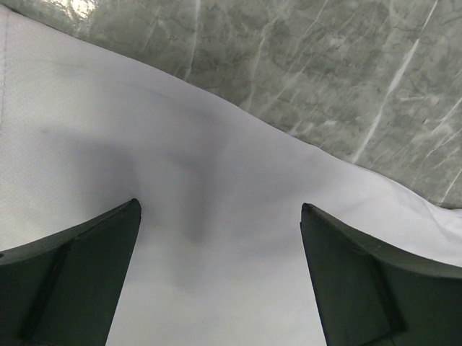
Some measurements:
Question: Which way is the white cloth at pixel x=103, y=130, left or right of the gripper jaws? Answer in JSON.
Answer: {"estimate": "left"}

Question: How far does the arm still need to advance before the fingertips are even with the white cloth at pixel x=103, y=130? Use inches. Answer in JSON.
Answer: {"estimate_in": 0.7}

